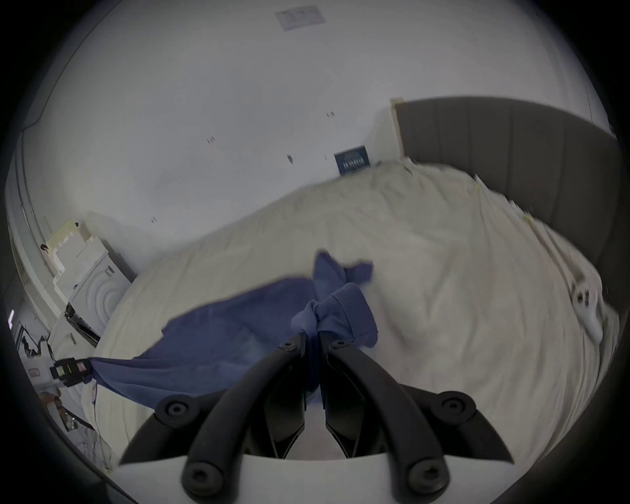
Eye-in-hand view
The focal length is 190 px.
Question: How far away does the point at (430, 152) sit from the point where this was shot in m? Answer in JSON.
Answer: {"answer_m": 0.581}

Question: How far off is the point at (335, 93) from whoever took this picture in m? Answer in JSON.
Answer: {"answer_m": 0.700}

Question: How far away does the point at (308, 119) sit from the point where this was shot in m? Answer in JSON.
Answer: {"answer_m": 0.772}

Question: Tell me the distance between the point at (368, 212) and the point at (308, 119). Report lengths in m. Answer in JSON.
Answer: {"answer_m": 0.633}

